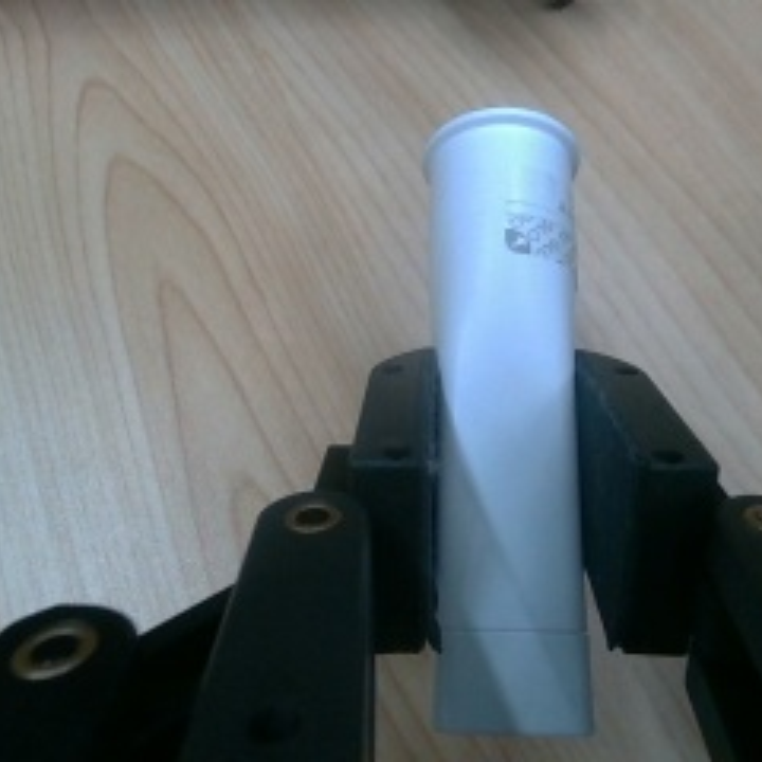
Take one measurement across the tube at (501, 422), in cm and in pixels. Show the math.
True size ~ 1.8 cm
Opposite edges: (444, 423), (574, 421)
Size in pixels = sqrt((574 - 444)**2 + (423 - 421)**2) = 130 px
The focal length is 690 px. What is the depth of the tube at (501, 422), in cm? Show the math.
Distance = focal length * true size / size in pixels = 690 * 1.8 / 130 = 9.6 cm
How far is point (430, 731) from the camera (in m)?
0.118
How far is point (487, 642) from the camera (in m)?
0.083
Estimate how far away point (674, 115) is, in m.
0.188
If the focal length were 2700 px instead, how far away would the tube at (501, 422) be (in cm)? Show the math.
Distance = focal length * true size / size in pixels = 2700 * 1.8 / 130 = 37.4 cm
